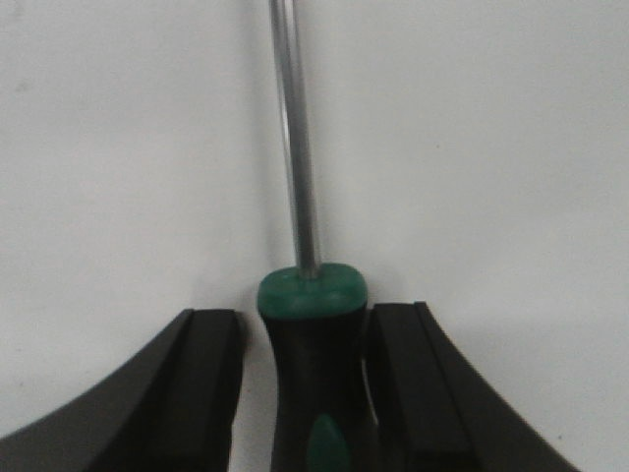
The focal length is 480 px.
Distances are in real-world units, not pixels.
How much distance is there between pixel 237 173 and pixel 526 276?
0.270 feet

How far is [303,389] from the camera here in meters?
0.102

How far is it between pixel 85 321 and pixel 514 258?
11.6cm

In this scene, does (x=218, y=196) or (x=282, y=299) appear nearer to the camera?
(x=282, y=299)

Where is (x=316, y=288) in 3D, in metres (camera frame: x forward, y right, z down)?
(0.106, 0.003, 0.016)

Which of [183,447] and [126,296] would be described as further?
[126,296]

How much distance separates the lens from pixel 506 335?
135mm

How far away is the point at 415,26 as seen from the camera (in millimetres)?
120

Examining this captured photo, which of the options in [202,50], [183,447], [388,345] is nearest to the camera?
[183,447]

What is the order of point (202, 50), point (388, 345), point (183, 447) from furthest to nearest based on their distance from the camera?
1. point (202, 50)
2. point (388, 345)
3. point (183, 447)

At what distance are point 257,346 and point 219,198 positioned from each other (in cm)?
4.0

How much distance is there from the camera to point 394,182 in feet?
0.417

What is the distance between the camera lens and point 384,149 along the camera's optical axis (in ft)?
0.411

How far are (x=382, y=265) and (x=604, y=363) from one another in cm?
6.9

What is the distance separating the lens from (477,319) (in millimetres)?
134

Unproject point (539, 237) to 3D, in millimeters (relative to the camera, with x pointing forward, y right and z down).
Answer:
(131, 63, 6)

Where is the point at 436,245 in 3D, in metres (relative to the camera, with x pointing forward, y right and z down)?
(0.130, 0.035, 0.008)

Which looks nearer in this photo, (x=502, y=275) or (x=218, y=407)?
(x=218, y=407)

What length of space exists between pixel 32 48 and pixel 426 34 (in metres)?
0.095

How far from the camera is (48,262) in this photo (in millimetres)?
126

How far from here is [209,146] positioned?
0.404 ft

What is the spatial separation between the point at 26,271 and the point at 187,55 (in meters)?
0.069

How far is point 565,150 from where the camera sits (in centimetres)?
12.7
